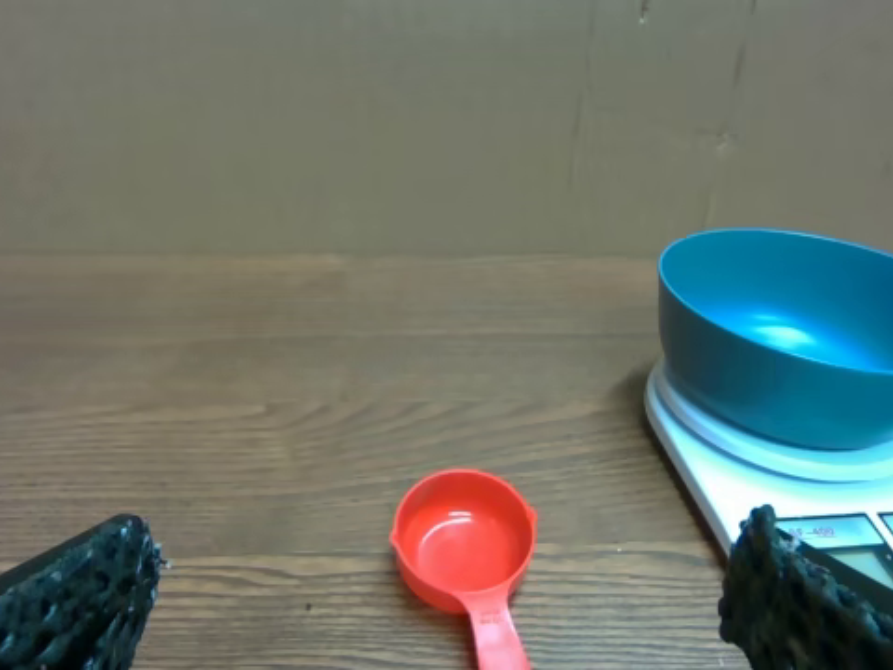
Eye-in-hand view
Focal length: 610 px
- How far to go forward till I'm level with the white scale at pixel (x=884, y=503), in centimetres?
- Approximately 16.3 centimetres
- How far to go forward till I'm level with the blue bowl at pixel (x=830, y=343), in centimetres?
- Approximately 27.8 centimetres
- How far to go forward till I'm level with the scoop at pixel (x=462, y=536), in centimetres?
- Approximately 14.9 centimetres
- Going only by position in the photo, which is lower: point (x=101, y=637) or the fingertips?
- Point (x=101, y=637)
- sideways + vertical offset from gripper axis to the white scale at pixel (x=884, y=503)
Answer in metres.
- Right: 0.219 metres, down: 0.136 metres
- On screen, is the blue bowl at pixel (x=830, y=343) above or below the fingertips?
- Above
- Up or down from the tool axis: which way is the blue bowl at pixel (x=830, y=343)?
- Down
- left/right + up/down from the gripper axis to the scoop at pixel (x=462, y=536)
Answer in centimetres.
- Right: 0.6 centimetres, down: 14.4 centimetres
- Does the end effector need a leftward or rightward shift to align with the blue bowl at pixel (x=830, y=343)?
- Right
